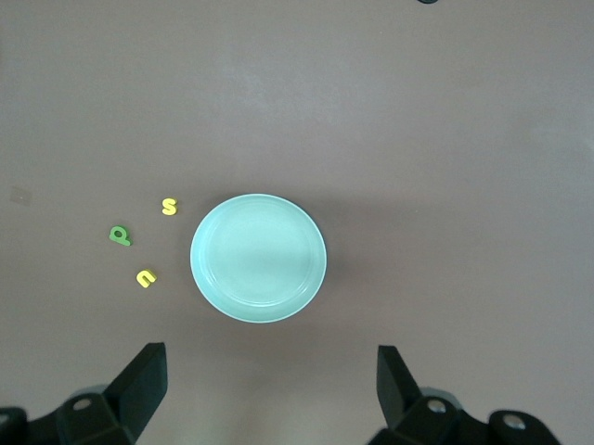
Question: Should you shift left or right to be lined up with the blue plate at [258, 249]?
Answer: For the blue plate at [258, 249], it's left.

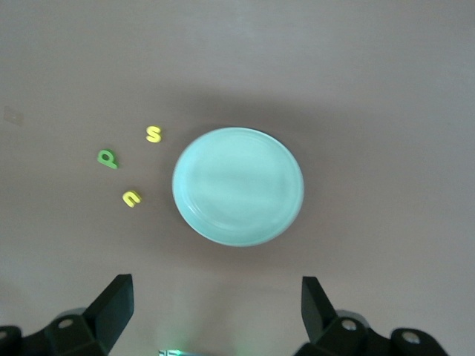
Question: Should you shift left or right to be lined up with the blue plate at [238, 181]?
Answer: For the blue plate at [238, 181], it's right.

